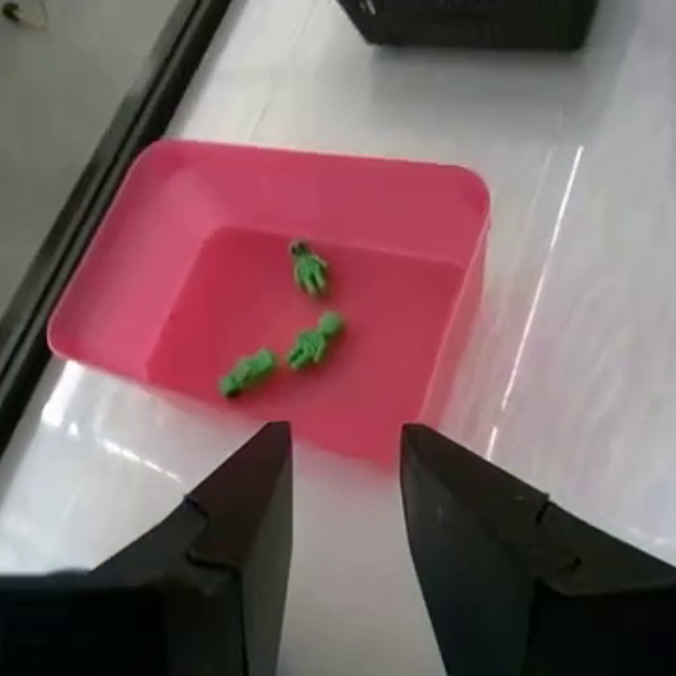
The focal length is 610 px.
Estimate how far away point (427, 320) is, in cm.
29.7
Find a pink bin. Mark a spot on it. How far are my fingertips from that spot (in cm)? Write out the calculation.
Where the fingertips would meet: at (349, 450), depth ≈ 11.0 cm
Pink bin: at (181, 299), depth ≈ 35.4 cm
Forward = object depth - fingertip depth = 35.4 - 11.0 = 24.4 cm
Right of the fingertips ≈ -7.5 cm
Down from the fingertips ≈ -4.5 cm
Distance = √(forward² + right² + down²) = √(24.4² + (-7.5)² + (-4.5)²) = 25.9 cm
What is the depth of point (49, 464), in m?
0.343
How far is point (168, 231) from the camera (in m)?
0.341
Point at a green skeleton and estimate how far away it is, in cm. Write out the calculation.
Pixel: (307, 355)
Edges: (295, 369), (333, 313)
Size in pixels = √((333 - 295)² + (369 - 313)²) = 68 px
True size ≈ 3.3 cm
Depth = focal length · true size / size in pixels = 610 · 3.3 / 68 = 29.6 cm
